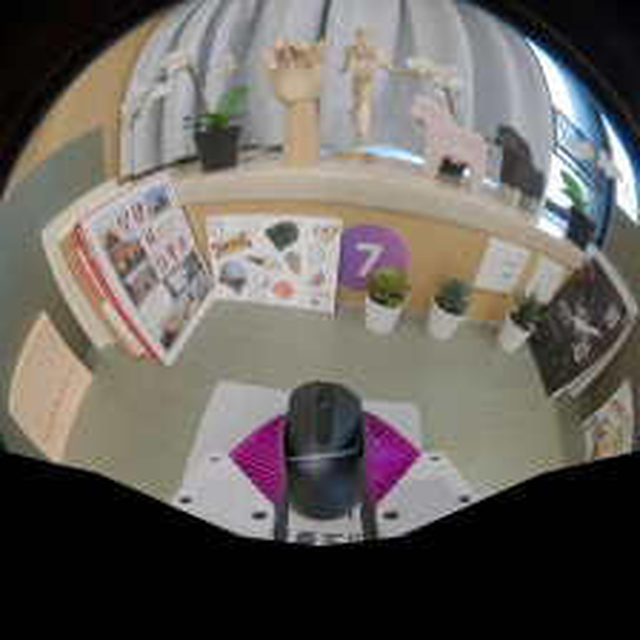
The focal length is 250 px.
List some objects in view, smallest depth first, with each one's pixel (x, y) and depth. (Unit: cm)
magazine: [141, 250], 25.2 cm
pink horse figurine: [444, 138], 26.9 cm
small potted succulent: [518, 324], 32.2 cm
small potted succulent: [450, 304], 32.8 cm
small potted succulent: [387, 301], 33.6 cm
white sticker sheet: [255, 258], 36.4 cm

